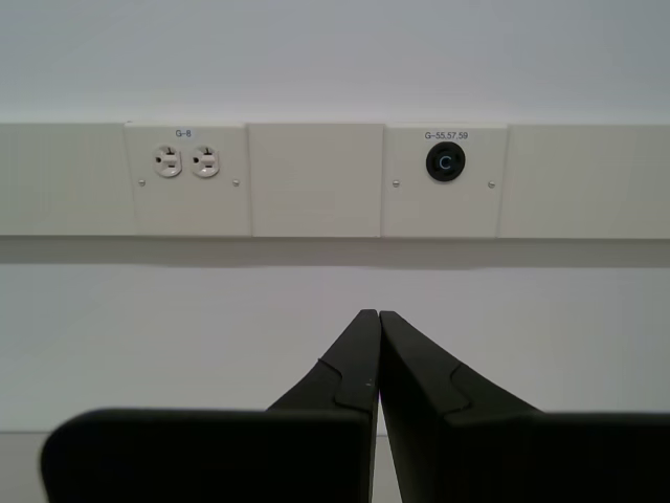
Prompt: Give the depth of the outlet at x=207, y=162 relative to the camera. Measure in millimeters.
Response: 429 millimeters

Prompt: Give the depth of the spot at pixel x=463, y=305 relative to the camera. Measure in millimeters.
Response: 540 millimeters

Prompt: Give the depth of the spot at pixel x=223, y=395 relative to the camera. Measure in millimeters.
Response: 576 millimeters

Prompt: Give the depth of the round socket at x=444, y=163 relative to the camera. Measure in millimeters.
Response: 431 millimeters

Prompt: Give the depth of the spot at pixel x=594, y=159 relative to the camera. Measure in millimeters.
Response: 436 millimeters

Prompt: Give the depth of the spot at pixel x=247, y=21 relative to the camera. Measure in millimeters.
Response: 426 millimeters

